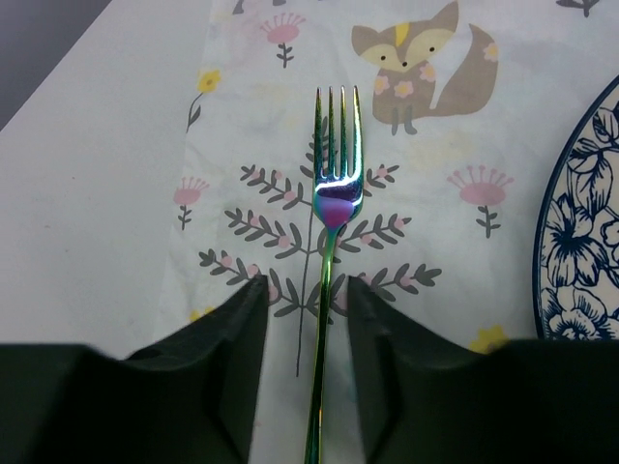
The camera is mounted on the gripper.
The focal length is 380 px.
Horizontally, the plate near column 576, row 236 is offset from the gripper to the right.
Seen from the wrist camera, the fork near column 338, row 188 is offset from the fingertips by 1.4 cm to the right.
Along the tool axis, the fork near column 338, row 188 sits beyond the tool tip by 4.5 cm.
